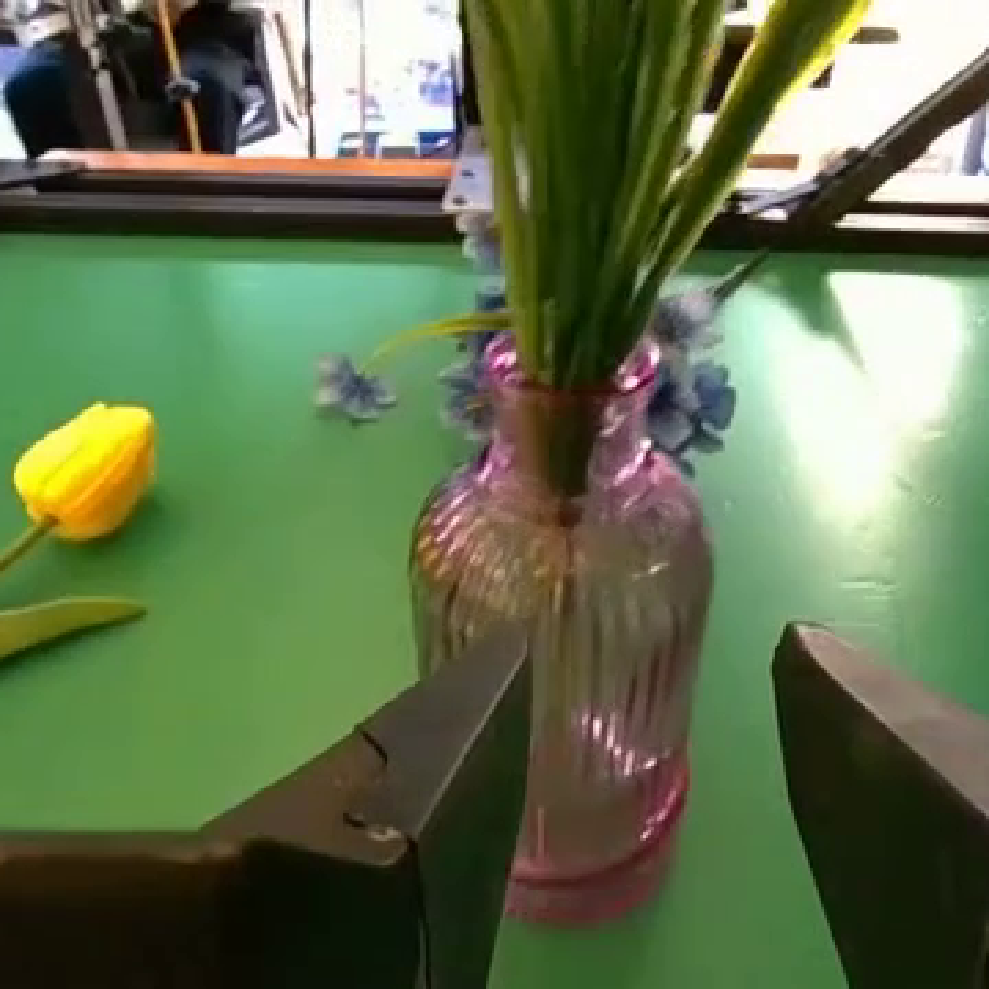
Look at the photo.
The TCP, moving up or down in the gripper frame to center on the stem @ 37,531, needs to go 4.8 centimeters down.
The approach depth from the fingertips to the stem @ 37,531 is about 16.5 centimeters.
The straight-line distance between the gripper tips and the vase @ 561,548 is 4.6 centimeters.
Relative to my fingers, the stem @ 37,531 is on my left.
